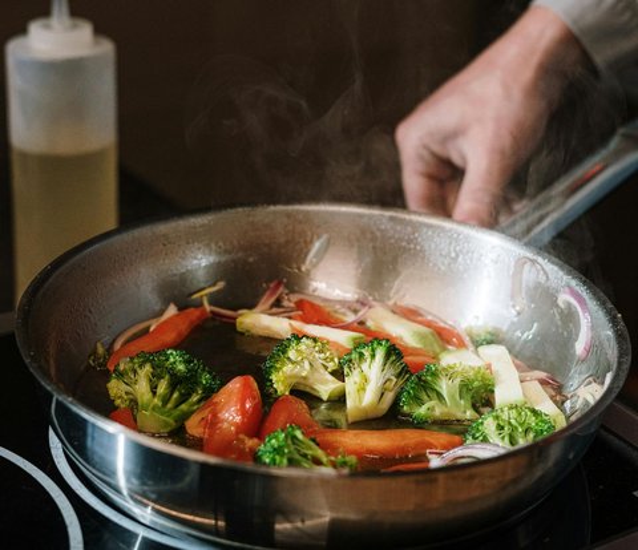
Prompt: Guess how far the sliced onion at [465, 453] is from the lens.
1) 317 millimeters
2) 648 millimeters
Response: 2) 648 millimeters

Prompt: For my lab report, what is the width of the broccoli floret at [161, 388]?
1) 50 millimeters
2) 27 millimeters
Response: 1) 50 millimeters

